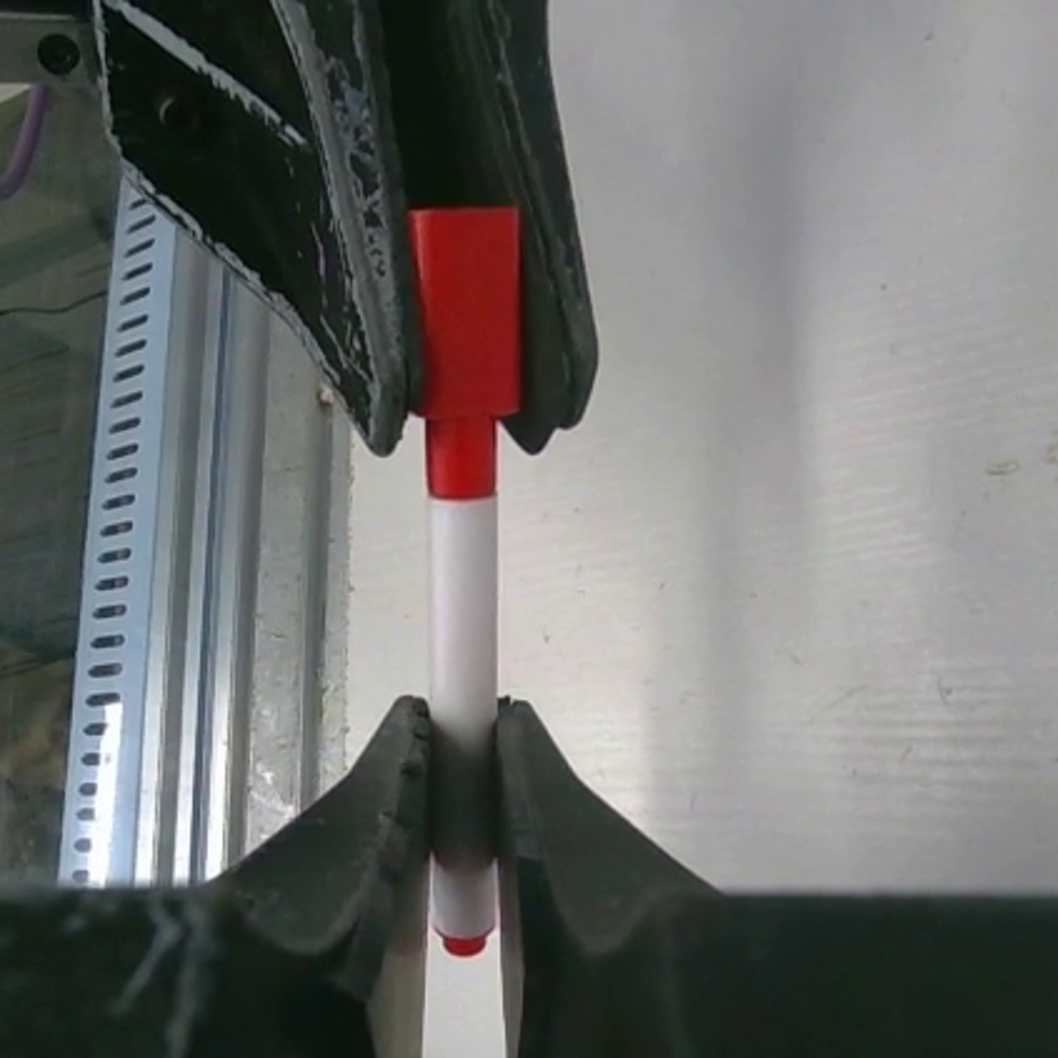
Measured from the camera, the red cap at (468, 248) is 11.0 centimeters away.
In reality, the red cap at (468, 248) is 1.1 centimeters wide.
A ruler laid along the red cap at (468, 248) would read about 3.3 centimeters.
